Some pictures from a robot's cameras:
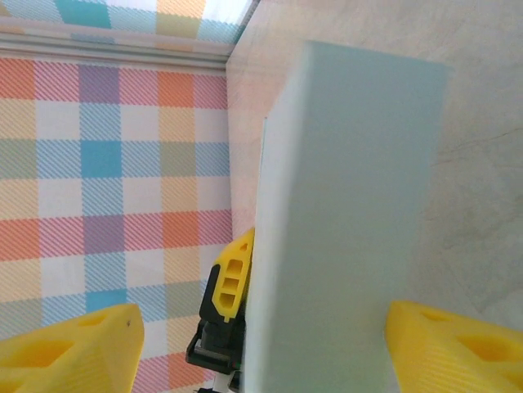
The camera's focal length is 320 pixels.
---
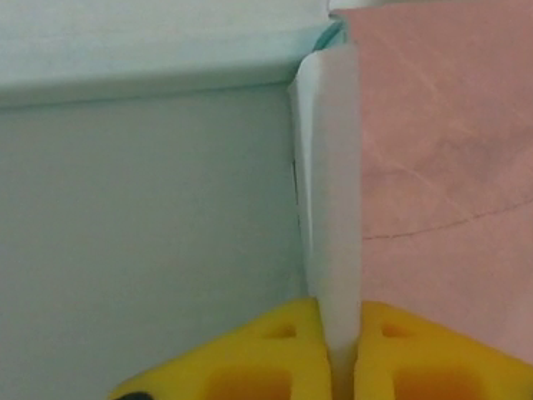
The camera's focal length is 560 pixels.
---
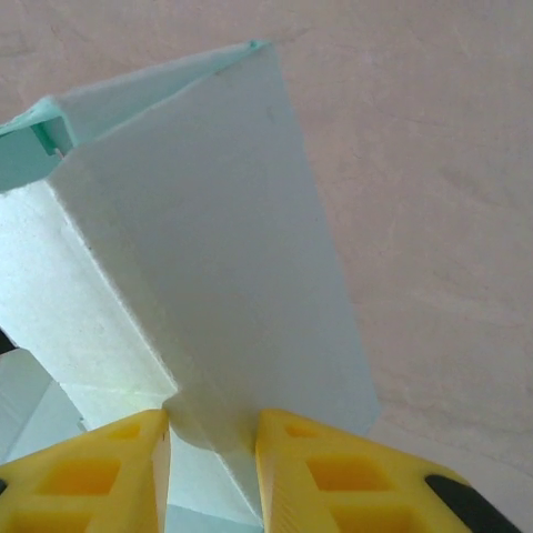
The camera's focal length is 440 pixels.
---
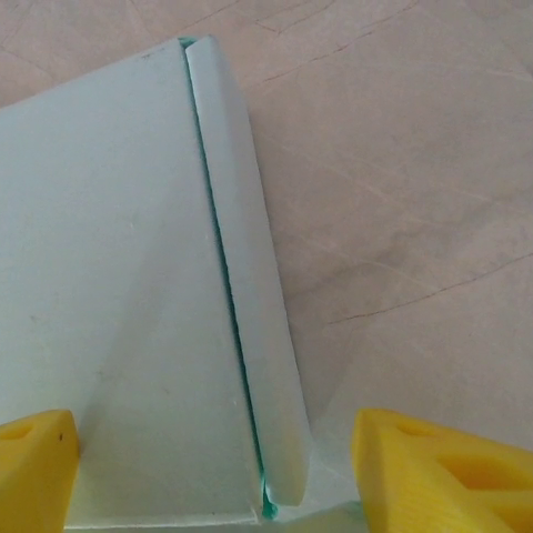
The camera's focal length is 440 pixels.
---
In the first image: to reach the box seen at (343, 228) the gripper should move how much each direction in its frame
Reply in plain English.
23 mm right, 23 mm up and 12 mm forward from the fingertips.
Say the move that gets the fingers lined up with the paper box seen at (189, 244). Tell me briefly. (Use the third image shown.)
Roughly 5 mm left and 39 mm up.
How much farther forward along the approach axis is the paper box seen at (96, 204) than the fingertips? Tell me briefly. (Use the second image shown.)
Roughly 11 mm ahead of the tips.
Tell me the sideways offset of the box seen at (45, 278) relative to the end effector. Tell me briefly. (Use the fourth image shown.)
Estimate: 39 mm left.
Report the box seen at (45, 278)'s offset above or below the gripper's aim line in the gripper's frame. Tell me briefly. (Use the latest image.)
26 mm up in the wrist view.
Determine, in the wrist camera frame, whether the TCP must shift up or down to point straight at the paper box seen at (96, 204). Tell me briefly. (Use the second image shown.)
The gripper should go up.
